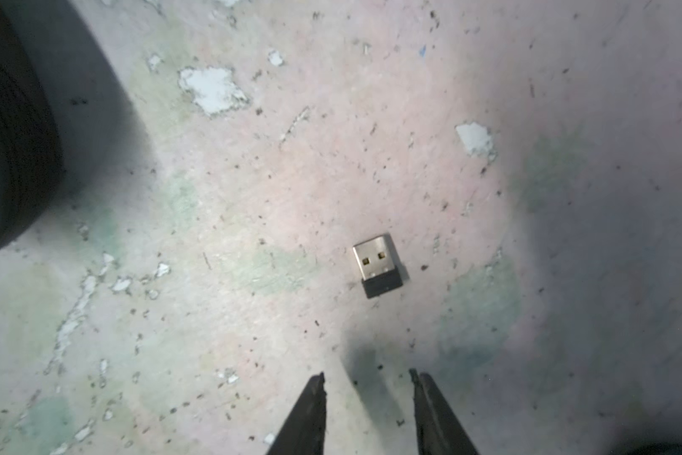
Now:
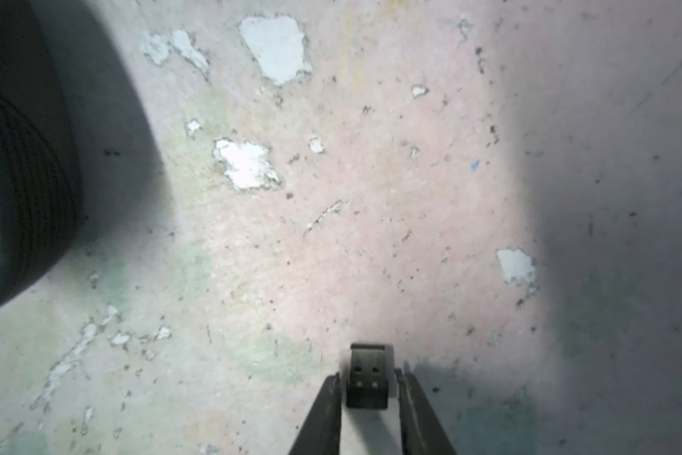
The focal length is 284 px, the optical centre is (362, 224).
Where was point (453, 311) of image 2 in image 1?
[426, 191]
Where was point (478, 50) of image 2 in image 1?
out of view
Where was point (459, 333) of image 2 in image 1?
[435, 210]
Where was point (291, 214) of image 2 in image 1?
[264, 128]
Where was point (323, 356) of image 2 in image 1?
[318, 258]
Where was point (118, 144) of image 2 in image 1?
[83, 92]
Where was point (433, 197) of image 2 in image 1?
[391, 88]
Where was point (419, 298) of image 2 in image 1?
[394, 185]
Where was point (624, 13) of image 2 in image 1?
out of view
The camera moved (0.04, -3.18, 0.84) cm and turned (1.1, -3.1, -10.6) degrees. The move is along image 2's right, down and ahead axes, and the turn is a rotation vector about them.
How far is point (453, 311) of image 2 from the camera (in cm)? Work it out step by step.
Same point in image 1: (426, 191)
Lens distortion: small
Corrected for the turn = (426, 191) rotated by (-1.1, 3.1, 10.6) degrees = (447, 210)
Shift in y = 210 − 311 = -101 px
Pixels from centre = 210 − 224 = -14 px
Depth = (focal length × move down − pixels from centre × move ahead) / shift = (284 × (-3.18) − (-14) × 0.84) / (-101) = (-903.12 − (-11.76)) / (-101) = -891.36 / (-101) = 8.8 cm
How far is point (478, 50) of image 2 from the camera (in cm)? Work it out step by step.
Same point in image 1: out of view, so can't triangulate
Estimated depth ≈ 8.7 cm
